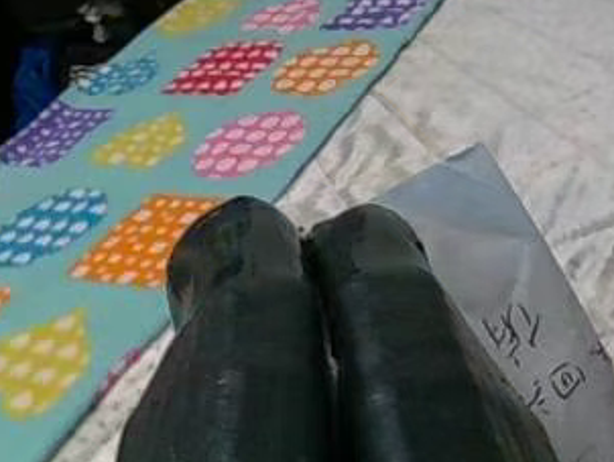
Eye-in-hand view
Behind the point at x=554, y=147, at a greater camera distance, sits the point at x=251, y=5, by 50.3 centimetres.
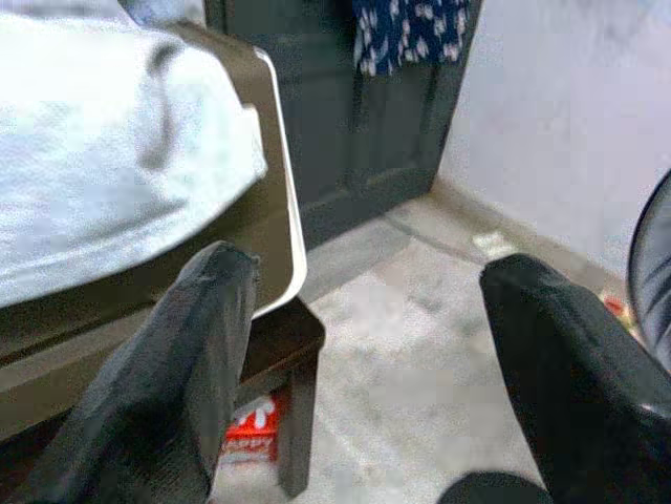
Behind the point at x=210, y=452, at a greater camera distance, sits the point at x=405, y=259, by 114.5 centimetres.
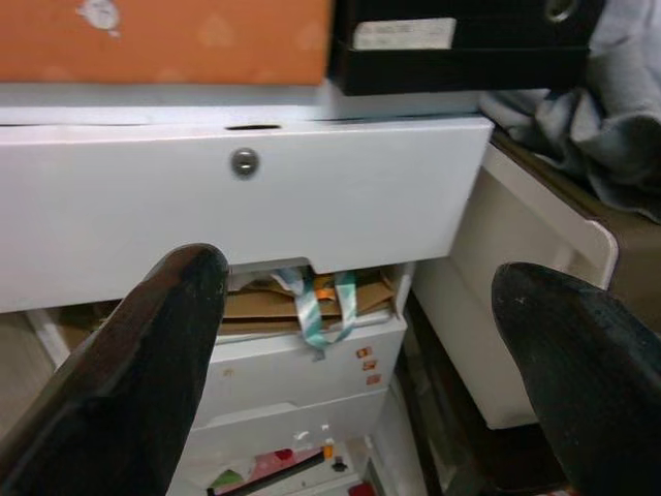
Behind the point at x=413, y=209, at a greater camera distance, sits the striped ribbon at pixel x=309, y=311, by 7.9 centimetres.
